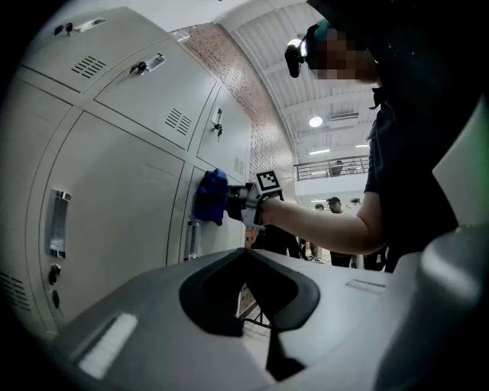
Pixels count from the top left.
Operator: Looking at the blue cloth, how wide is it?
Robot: 3.3in.
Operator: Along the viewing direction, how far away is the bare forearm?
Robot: 11.5in.
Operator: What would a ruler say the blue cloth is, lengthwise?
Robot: 5.9in.
